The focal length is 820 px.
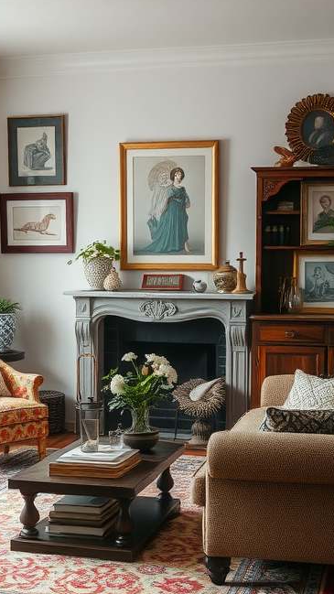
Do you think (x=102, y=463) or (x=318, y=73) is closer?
(x=102, y=463)

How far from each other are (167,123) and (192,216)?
0.83m

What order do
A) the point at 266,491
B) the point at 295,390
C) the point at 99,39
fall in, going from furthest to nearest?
the point at 99,39 → the point at 295,390 → the point at 266,491

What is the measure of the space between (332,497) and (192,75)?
4.29 meters

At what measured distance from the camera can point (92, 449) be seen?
4309 mm

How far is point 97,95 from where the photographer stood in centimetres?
706

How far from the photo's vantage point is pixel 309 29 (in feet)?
20.3

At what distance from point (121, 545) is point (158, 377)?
104 centimetres

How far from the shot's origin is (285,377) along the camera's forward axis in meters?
5.46

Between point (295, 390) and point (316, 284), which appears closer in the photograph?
point (295, 390)

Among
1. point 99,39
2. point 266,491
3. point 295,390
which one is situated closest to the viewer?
point 266,491

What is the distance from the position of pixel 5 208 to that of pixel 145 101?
158 cm

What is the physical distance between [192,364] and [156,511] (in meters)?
2.43

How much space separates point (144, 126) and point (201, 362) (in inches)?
81.6

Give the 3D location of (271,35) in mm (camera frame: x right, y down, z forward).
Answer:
(813, -2040, 6360)

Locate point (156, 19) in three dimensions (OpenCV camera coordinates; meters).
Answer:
(-0.08, -2.02, 5.91)

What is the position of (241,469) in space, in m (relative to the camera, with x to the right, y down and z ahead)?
(0.32, 0.74, 3.57)

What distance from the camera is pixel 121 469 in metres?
4.16

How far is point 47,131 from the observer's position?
7169mm

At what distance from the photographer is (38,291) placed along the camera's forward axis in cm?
733

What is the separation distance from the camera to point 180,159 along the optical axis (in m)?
6.89

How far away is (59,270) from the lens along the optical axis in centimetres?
727

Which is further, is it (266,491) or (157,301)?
(157,301)
